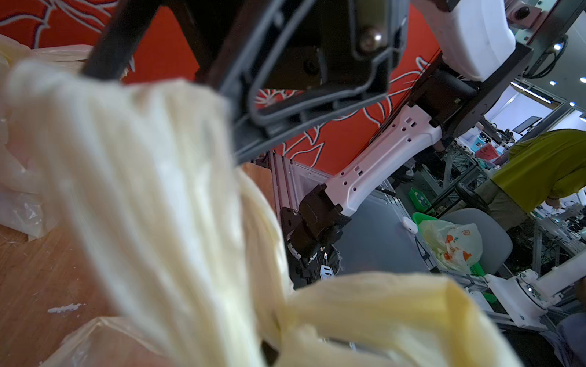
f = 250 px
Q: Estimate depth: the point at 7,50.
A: The camera is 9.9 inches from the point at 7,50.
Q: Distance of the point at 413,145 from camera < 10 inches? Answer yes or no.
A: no
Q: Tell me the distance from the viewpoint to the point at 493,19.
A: Looks like 9.3 inches.
